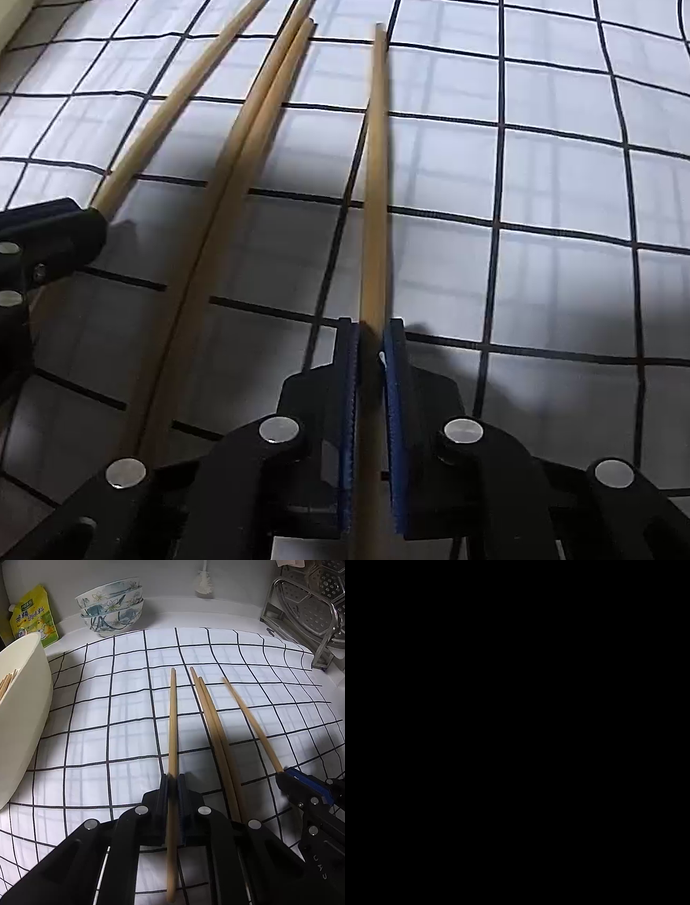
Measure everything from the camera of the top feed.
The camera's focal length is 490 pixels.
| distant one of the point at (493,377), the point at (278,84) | The point at (278,84) |
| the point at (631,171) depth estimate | 14.4cm |
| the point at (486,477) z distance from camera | 6.6cm |
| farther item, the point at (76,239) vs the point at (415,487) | The point at (76,239) |
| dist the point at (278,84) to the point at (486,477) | 15.5cm |
